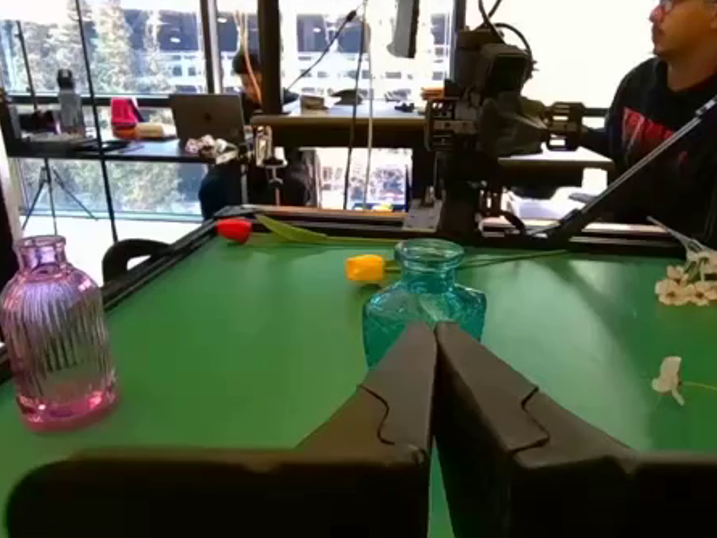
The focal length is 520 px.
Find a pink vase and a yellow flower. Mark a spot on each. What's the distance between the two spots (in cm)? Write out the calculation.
Pink vase: pixel (50, 302), depth ~ 34.2 cm
Yellow flower: pixel (366, 266), depth ~ 60.7 cm
Gap in the image plane ~ 20.0 cm
Depth gap = 60.7 - 34.2 = 26.5 cm
Straight-line distance = sqrt(gap in the image plane**2 + depth gap**2) = sqrt(20.0**2 + 26.5**2) = 33.2 cm
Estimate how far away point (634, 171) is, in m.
0.719
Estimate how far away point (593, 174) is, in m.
1.158
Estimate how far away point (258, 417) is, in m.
0.378
